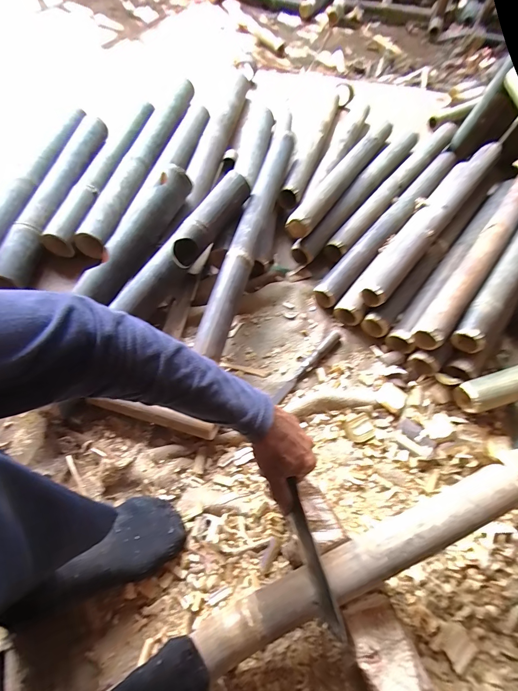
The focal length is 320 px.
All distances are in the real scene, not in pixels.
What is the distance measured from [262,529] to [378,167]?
918 mm

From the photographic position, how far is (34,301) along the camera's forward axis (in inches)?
10.66

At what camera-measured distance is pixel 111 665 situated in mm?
427

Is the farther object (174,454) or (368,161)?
(368,161)

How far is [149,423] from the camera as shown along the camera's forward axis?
0.566 m

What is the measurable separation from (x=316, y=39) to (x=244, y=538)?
7.572 ft

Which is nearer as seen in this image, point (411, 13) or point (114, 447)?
point (114, 447)

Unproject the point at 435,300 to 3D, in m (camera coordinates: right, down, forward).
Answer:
(0.341, -0.087, 0.618)

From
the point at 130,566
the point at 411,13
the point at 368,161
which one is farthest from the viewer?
the point at 411,13

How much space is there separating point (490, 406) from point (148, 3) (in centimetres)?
174.2

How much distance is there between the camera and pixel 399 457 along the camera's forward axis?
0.558 meters

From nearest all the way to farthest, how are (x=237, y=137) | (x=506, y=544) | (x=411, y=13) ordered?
(x=506, y=544), (x=237, y=137), (x=411, y=13)

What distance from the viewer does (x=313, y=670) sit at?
43.0 centimetres

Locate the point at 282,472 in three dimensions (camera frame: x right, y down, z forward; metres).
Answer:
(0.029, 0.159, 0.403)

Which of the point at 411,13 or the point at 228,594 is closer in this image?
the point at 228,594

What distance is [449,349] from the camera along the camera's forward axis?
0.616 m

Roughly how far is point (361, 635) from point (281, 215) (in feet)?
2.680

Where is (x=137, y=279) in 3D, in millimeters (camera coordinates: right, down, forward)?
(-236, -128, 620)

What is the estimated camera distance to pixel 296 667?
0.432 meters

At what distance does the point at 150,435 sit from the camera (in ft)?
1.868

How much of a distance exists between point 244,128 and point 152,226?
0.591m

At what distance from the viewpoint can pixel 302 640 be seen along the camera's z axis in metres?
0.446

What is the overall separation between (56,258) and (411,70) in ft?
6.496
